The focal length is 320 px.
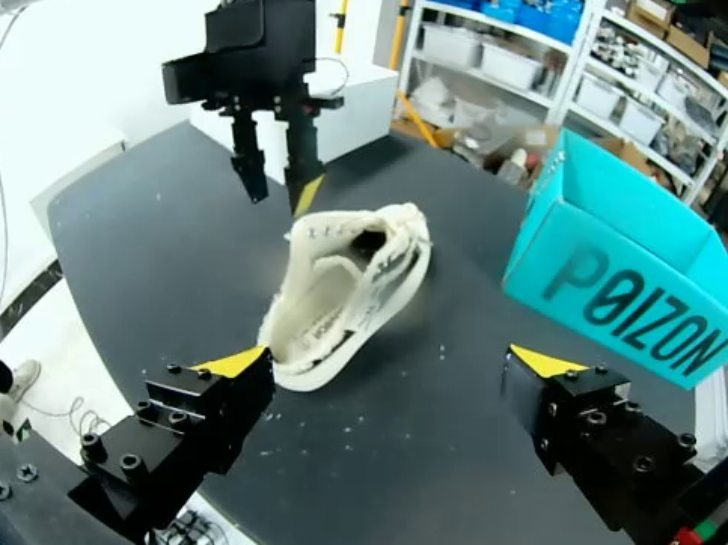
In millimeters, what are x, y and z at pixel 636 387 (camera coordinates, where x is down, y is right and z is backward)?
(173, 364, -295)

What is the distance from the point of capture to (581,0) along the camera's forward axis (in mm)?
1047

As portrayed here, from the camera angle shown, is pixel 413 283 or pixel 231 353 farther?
pixel 413 283

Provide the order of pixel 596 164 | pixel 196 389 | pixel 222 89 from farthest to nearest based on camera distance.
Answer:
pixel 596 164 > pixel 222 89 > pixel 196 389

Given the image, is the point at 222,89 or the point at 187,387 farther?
the point at 222,89

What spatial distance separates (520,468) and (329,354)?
0.224 meters

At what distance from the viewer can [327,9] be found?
141.5 cm

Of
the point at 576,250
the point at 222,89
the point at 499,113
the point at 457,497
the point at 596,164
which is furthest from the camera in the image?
the point at 499,113

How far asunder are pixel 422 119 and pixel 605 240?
242.0cm

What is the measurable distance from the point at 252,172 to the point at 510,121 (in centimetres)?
230.5

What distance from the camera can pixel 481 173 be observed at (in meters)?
0.581

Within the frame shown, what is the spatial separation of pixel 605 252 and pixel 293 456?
370mm

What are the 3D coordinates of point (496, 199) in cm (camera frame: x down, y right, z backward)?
(-13.0, 23.9, -53.0)

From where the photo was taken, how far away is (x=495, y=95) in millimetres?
1978

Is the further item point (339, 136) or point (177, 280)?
point (339, 136)

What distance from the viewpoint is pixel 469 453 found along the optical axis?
258 millimetres

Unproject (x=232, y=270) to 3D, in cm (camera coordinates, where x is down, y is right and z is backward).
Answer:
(0.0, -16.2, -37.0)

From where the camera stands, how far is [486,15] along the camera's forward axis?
4.837ft

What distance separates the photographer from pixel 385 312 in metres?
0.312

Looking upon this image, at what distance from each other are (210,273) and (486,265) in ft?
1.193

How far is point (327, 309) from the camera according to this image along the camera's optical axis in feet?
1.061

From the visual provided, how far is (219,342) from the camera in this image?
308 millimetres

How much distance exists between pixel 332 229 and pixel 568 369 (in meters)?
0.268
